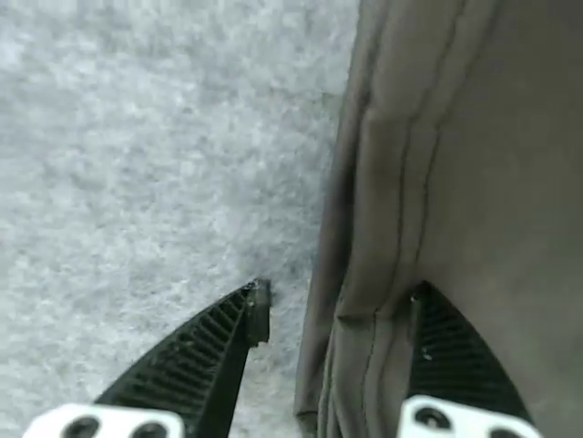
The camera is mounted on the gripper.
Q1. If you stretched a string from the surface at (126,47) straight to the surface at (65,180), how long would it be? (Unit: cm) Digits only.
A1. 3.6

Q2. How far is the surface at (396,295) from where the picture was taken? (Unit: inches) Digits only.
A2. 4.4

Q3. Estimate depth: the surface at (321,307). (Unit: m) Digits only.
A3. 0.114

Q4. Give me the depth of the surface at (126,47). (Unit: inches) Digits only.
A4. 3.3

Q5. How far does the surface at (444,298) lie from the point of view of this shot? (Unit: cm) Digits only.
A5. 10.6

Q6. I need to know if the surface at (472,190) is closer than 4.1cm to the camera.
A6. No

